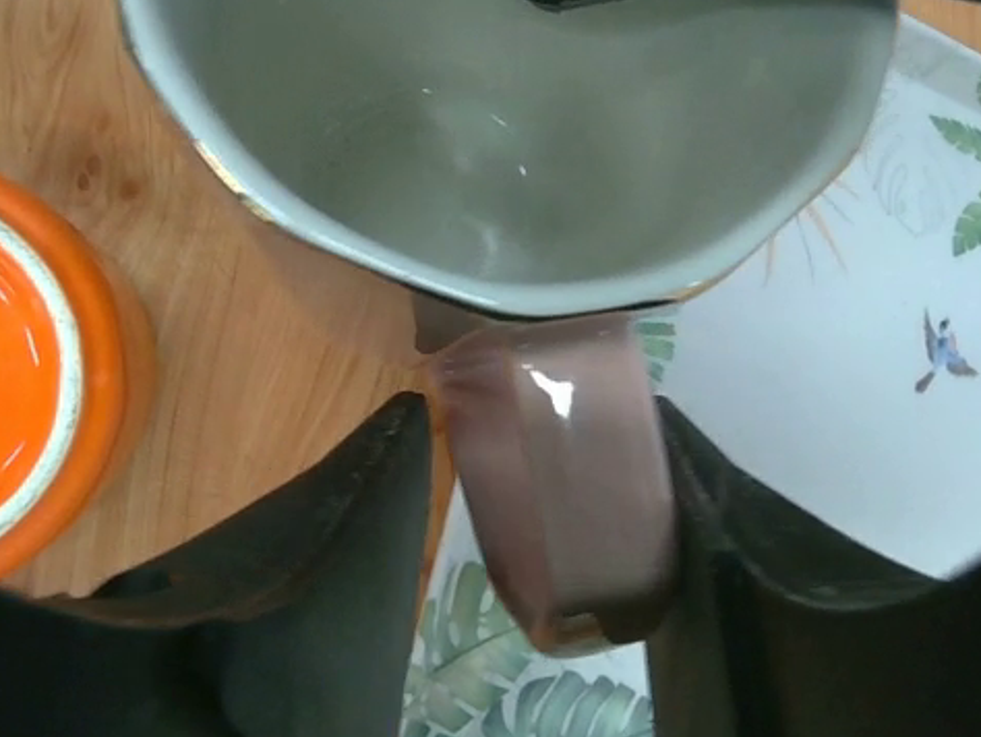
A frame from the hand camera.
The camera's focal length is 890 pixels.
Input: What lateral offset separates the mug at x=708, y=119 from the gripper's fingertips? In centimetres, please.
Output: right by 3.1 cm
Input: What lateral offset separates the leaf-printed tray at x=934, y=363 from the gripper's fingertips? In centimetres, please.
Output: right by 15.7 cm
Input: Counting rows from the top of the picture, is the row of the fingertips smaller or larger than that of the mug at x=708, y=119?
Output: larger
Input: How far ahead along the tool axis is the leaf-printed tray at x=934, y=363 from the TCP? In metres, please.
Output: 0.116 m
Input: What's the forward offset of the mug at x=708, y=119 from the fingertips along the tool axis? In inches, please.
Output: 0.7 in
